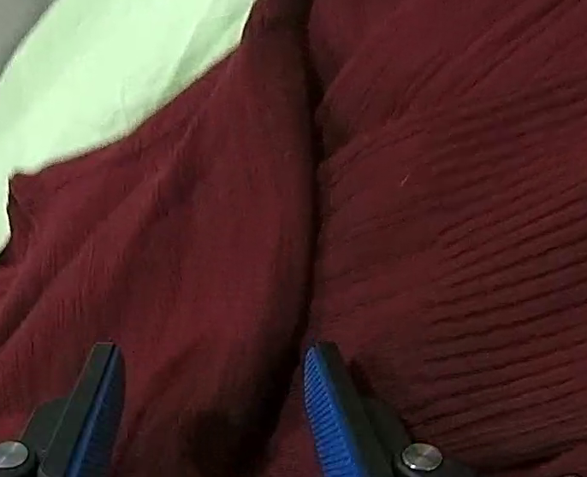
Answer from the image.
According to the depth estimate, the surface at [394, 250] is 5 inches from the camera.
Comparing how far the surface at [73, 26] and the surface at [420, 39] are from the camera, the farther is the surface at [73, 26].
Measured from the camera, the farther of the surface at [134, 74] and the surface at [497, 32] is the surface at [134, 74].
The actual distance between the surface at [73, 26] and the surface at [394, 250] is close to 15 inches.
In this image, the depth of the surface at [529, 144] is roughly 4 inches.
